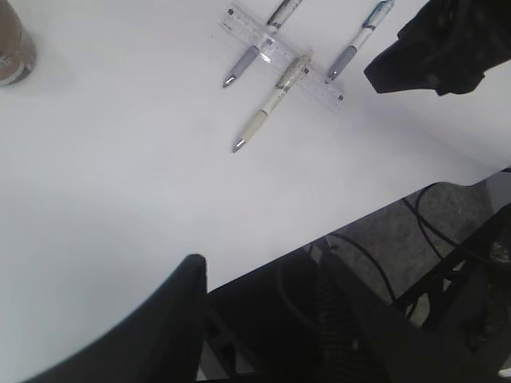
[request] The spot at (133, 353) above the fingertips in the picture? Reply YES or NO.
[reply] NO
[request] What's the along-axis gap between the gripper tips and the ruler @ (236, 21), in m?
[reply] 0.352 meters
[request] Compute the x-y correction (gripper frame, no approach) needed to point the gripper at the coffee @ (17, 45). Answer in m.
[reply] 0.187 meters to the left; 0.059 meters up
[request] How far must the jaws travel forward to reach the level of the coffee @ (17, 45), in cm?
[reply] 21.8 centimeters
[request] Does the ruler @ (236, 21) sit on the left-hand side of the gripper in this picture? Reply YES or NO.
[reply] YES
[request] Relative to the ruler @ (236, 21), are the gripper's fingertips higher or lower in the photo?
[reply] lower
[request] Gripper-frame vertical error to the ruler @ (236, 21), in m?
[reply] 0.078 meters up
